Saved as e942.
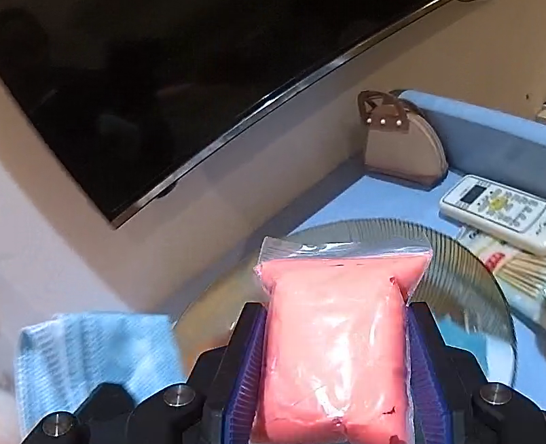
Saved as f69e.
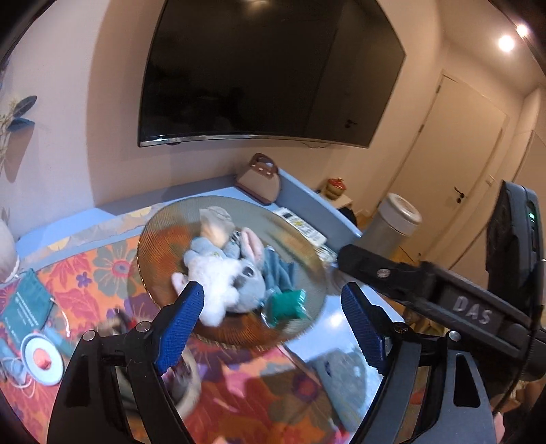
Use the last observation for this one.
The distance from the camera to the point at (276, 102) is 38.0 cm.
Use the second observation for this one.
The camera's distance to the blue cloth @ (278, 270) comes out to 32.0 cm.
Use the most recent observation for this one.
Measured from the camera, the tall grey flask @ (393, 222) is 27.5 cm away.
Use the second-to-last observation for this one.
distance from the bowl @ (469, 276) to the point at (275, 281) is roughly 19.8 cm
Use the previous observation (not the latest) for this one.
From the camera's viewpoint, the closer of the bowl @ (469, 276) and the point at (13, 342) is the bowl @ (469, 276).
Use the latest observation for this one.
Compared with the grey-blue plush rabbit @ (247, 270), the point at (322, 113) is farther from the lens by 21.9 cm.
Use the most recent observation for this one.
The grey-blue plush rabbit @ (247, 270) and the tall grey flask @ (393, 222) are 22.3 cm apart.
